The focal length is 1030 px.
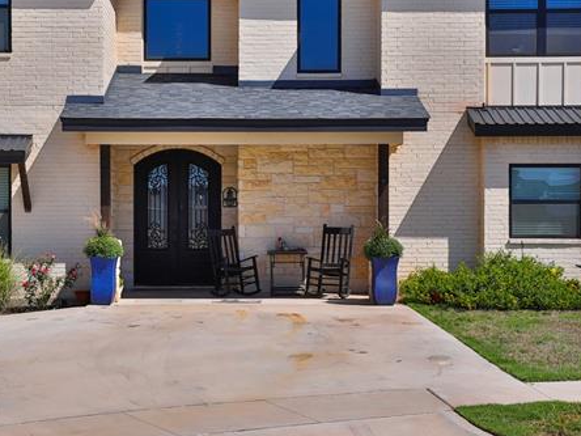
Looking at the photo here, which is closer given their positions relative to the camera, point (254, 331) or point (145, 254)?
point (254, 331)

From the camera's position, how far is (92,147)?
18.2 meters

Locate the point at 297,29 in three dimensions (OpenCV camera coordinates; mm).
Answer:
(139, -3667, 19803)

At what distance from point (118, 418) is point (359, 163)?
10.0 m

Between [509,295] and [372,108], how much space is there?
158 inches

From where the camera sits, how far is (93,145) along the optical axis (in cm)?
1809

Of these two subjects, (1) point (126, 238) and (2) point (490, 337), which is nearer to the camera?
(2) point (490, 337)

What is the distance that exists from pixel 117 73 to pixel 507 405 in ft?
38.9

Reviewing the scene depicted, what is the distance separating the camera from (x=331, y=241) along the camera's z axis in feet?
63.3

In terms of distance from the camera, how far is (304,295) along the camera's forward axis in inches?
755

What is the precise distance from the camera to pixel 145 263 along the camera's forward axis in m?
19.9

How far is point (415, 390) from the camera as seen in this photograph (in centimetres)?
1153

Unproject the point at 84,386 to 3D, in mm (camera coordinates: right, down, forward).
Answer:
(-2372, 1935, 11808)

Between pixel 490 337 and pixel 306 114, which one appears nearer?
pixel 490 337

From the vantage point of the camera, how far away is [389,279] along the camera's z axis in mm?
18185

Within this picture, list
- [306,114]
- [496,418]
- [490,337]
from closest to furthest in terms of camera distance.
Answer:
1. [496,418]
2. [490,337]
3. [306,114]

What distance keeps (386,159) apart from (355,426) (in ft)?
30.6

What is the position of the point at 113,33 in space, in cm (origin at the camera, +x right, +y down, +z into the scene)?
(-347, -361, 1973)

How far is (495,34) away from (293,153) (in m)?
4.35

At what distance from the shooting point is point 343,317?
16.7m

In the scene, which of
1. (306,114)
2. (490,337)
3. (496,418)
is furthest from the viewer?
(306,114)

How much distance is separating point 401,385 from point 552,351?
3087 mm

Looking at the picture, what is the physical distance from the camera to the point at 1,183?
18338mm
